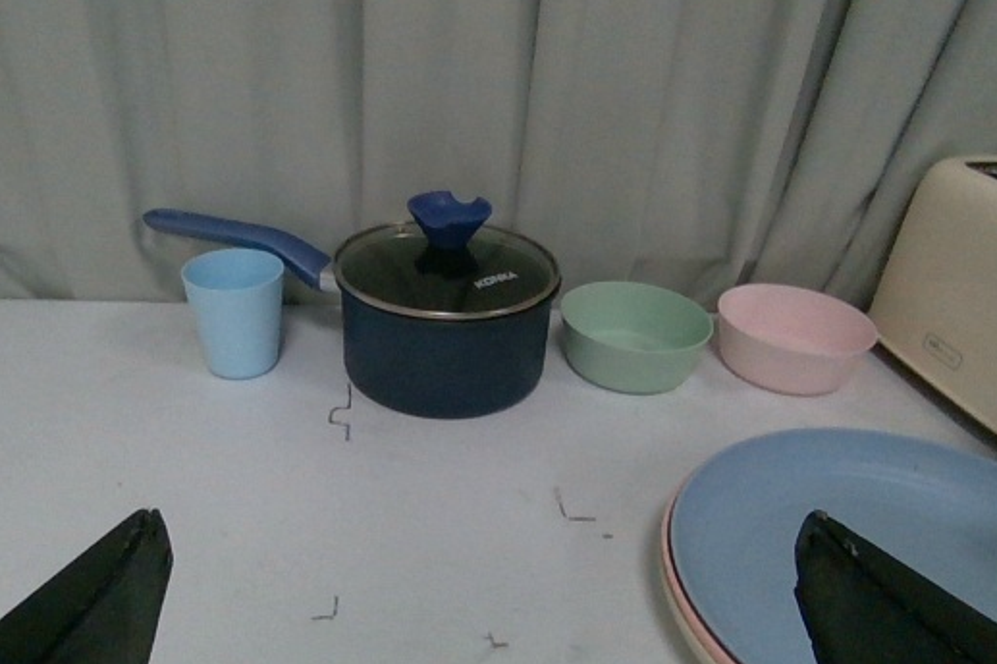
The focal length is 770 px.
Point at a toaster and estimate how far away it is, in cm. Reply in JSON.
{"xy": [943, 304], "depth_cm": 59.6}
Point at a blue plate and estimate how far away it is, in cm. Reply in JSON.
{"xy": [922, 498], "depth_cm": 47.4}
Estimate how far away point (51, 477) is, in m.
0.516
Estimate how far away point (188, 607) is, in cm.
41.9
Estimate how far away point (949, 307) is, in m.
0.590
